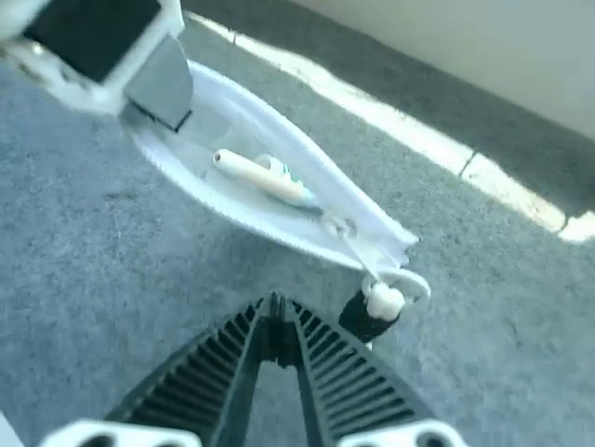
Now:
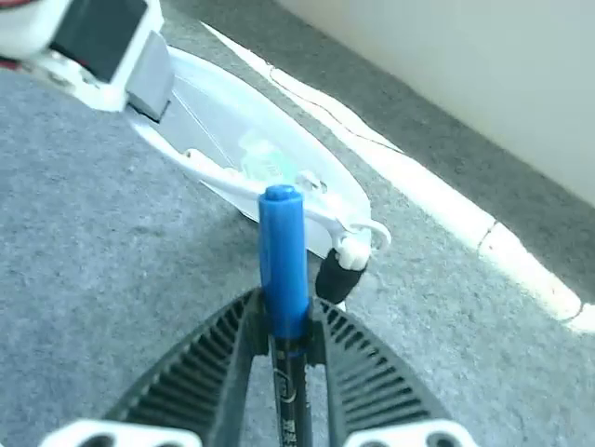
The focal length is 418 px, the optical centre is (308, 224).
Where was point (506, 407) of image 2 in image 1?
[498, 317]
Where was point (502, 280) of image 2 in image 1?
[485, 204]
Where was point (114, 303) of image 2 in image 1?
[91, 265]
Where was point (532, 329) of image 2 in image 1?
[519, 245]
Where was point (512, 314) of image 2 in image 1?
[499, 234]
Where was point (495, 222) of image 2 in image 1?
[473, 153]
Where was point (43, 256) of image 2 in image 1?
[12, 229]
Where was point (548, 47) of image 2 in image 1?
out of view
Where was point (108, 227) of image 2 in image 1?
[77, 195]
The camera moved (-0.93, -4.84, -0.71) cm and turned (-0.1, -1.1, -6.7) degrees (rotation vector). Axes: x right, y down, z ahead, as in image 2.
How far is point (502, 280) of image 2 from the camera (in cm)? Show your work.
In image 1: (485, 204)
Lens distortion: small
Corrected for the turn = (485, 204) rotated by (0.1, 1.1, 6.7) degrees = (496, 225)
Disparity in y = 225 − 280 = -55 px
Pixels from centre = 225 − 224 = 1 px
Depth = (focal length × move down − pixels from centre × move ahead) ÷ disparity = (418 × (-4.84) − 1 × (-0.71)) ÷ (-55) = (-2023.12 − (-0.71)) ÷ (-55) = -2022.41 ÷ (-55) = 36.8 cm
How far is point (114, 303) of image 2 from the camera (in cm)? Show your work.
In image 1: (91, 265)
Lens distortion: small
Corrected for the turn = (91, 265) rotated by (0.1, 1.1, 6.7) degrees = (98, 239)
Disparity in y = 239 − 303 = -64 px
Pixels from centre = 239 − 224 = 15 px
Depth = (focal length × move down − pixels from centre × move ahead) ÷ disparity = (418 × (-4.84) − 15 × (-0.71)) ÷ (-64) = (-2023.12 − (-10.65)) ÷ (-64) = -2012.47 ÷ (-64) = 31.4 cm
